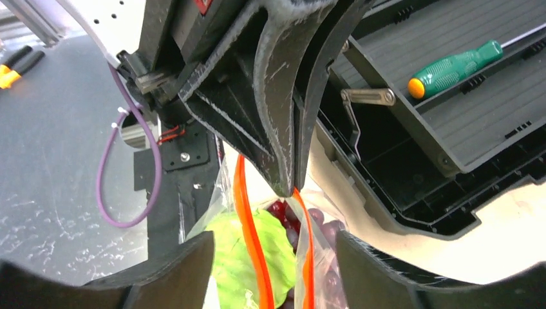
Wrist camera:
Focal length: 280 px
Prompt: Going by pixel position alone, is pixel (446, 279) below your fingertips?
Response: Yes.

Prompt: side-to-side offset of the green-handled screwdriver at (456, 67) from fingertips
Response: 14.3 centimetres right.

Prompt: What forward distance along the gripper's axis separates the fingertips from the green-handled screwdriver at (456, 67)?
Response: Approximately 12.2 centimetres.

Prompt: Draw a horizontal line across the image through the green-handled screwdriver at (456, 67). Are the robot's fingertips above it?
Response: No.

